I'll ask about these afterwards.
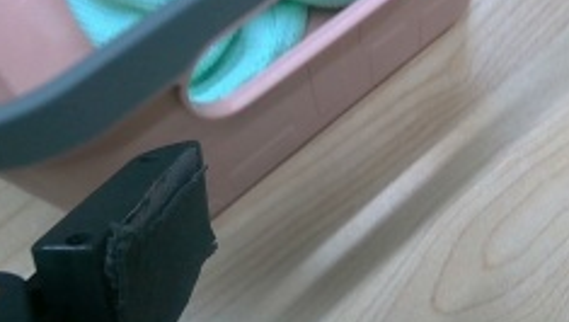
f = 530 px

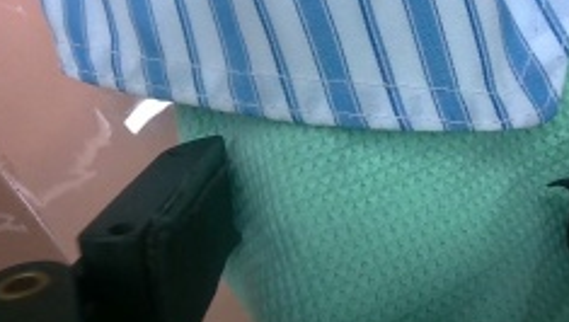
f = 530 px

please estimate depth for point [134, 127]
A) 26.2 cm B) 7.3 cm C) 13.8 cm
C

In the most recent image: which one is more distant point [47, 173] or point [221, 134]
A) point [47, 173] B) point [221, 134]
A

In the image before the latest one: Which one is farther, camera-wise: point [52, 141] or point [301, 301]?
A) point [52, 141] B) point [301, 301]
B

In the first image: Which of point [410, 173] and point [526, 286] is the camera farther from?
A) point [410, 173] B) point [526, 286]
A

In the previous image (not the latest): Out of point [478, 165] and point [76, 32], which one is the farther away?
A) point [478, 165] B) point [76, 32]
B

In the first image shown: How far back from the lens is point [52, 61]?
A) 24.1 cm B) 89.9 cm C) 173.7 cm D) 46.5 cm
A

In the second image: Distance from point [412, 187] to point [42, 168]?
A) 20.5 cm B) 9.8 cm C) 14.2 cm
B

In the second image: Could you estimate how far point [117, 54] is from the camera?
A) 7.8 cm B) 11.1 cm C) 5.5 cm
B

